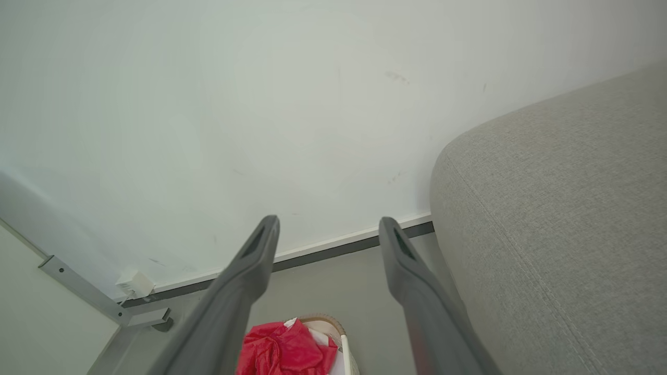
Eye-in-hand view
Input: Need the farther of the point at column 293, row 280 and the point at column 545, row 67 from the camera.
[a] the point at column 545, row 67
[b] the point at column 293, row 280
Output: b
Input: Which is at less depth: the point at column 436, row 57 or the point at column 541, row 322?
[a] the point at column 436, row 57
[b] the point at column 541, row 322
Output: b
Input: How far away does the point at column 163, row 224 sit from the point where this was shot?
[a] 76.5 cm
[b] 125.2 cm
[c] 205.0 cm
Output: a
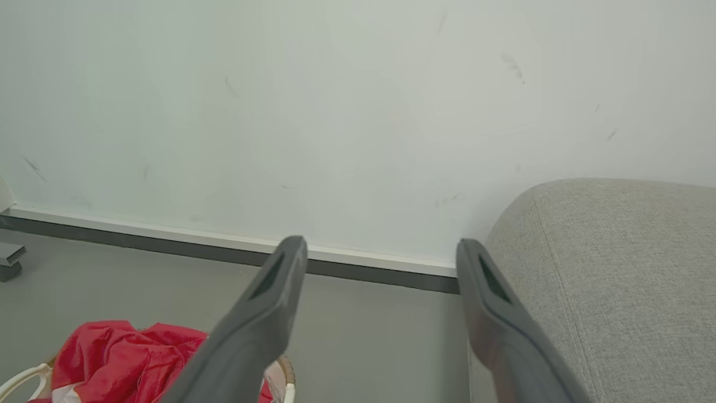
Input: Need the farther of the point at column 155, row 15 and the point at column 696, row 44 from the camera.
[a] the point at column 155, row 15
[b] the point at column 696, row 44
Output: a
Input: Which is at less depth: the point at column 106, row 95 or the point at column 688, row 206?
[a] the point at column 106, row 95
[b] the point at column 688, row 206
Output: b
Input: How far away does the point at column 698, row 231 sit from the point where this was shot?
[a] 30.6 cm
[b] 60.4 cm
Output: a
